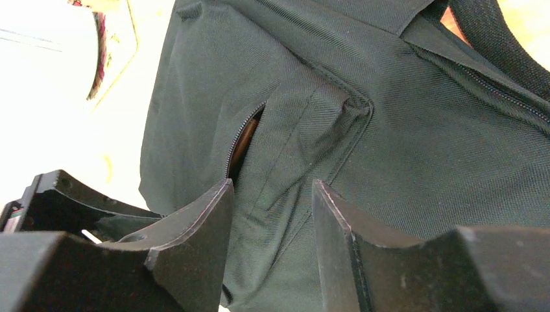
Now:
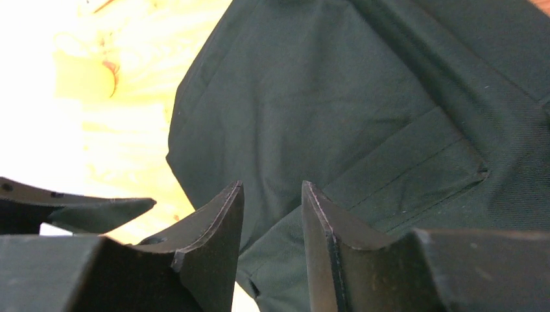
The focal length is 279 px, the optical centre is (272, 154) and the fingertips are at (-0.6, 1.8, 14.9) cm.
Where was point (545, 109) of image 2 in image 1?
[403, 38]
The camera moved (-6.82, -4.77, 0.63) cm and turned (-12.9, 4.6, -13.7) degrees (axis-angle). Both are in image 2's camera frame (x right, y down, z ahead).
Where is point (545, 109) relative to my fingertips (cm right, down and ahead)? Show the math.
Same point in image 1: (403, 38)
Lens distortion: small
Without the rotation = (403, 38) rotated by (12.9, -4.6, 13.7) degrees = (423, -1)
Shift in x = 423 - 545 = -122 px
Pixels from centre = 423 - 272 = 151 px
Depth = (focal length * move right - pixels from centre * move ahead) / shift = (279 * (-6.82) - 151 * 0.63) / (-122) = (-1902.78 - 95.13) / (-122) = -1997.91 / (-122) = 16.4 cm
Right of the camera: about 16.2 cm
Down from the camera: about -2.7 cm
Offset = (right, down, depth) - fingertips = (16.2, -2.7, 16.4) - (-0.6, 1.8, 14.9) = (16.8, -4.5, 1.5) cm
Is that point where the fingertips would close? no
